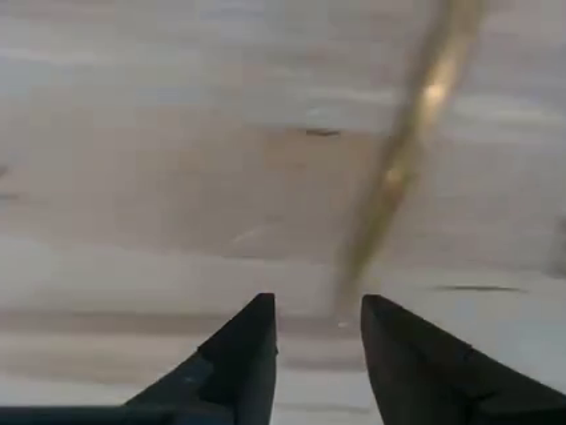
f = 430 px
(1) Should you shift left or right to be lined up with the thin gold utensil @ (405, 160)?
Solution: Right.
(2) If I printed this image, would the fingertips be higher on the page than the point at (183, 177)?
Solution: No.
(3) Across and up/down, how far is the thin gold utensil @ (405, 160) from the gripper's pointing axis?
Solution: Right 1.1 inches, then up 1.3 inches.
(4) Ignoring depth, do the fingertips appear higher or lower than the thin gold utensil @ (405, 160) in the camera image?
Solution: Lower.
